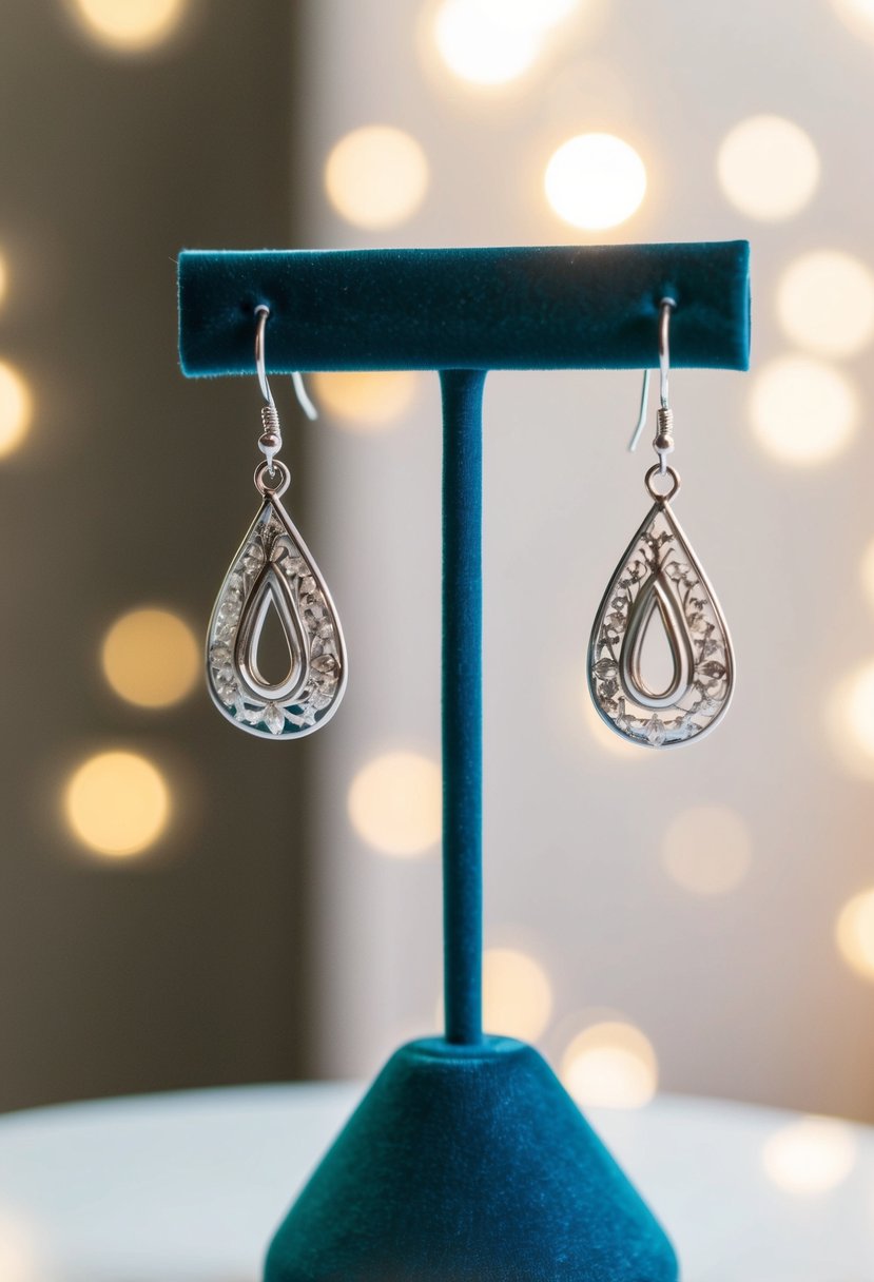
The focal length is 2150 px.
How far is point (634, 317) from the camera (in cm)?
21.5
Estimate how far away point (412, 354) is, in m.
0.218
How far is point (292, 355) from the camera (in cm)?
21.9
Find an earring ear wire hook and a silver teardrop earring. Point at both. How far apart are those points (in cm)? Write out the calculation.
Earring ear wire hook: pixel (661, 374), depth ≈ 22.1 cm
Silver teardrop earring: pixel (665, 599), depth ≈ 22.0 cm
Gap in the image plane ≈ 2.3 cm
Depth gap = 22.1 − 22.0 = 0.1 cm
Straight-line distance = √(gap in the image plane² + depth gap²) = √(2.3² + 0.1²) = 2.3 cm
